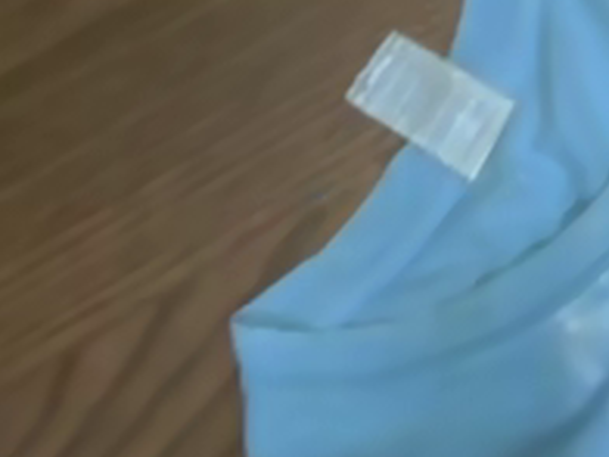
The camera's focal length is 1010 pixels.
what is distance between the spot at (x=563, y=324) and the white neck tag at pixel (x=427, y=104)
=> The distance separating the spot at (x=563, y=324) and the white neck tag at pixel (x=427, y=104) is roughly 7.9 cm.
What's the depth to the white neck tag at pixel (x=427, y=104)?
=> The distance from the camera to the white neck tag at pixel (x=427, y=104) is 31.0 cm.
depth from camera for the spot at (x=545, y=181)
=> The camera sees the spot at (x=545, y=181) at a depth of 29.7 cm.
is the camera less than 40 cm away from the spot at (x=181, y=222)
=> yep
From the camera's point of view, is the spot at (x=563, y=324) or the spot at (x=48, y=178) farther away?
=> Ranking the spot at (x=48, y=178) and the spot at (x=563, y=324) by depth, the farther comes out as the spot at (x=48, y=178).
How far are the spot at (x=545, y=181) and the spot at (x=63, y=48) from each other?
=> Going straight from the spot at (x=545, y=181) to the spot at (x=63, y=48) covers 16.0 cm.
